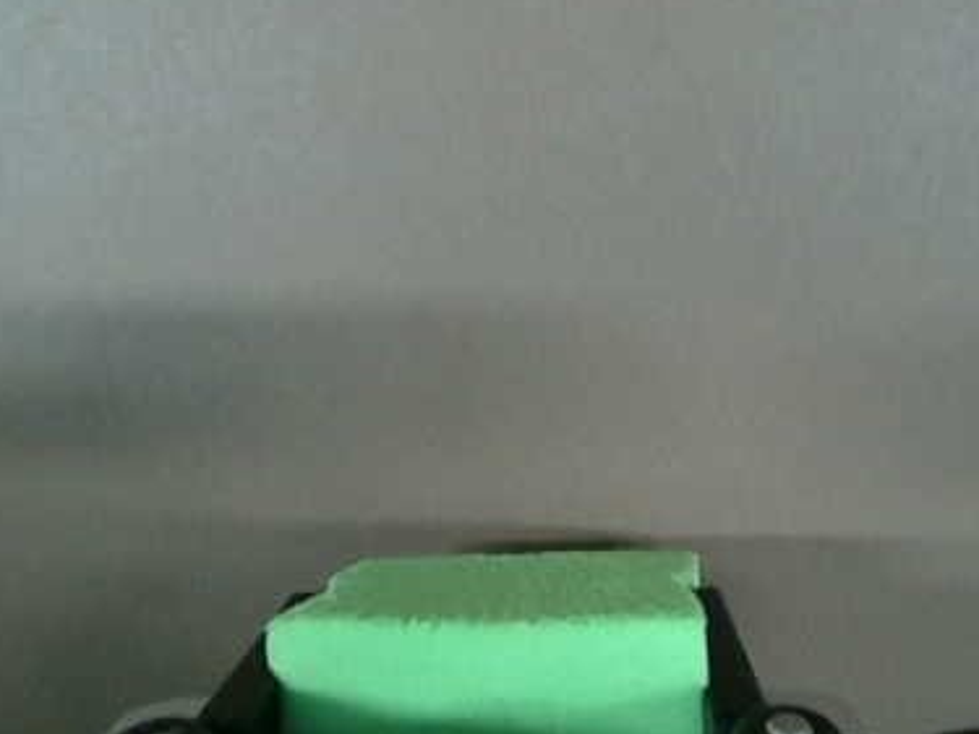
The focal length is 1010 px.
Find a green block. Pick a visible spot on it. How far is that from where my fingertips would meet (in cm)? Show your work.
Where the fingertips would meet: at (506, 630), depth ≈ 16.4 cm
Green block: at (494, 714), depth ≈ 12.8 cm
Ahead = object depth − fingertip depth = 12.8 − 16.4 = -3.6 cm
Right of the fingertips ≈ 0.1 cm
Down from the fingertips ≈ -0.2 cm
Distance = √(ahead² + right² + down²) = √((-3.6)² + 0.1² + (-0.2)²) = 3.6 cm
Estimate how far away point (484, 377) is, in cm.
20.5
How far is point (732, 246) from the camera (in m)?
0.198
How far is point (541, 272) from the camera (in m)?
0.203
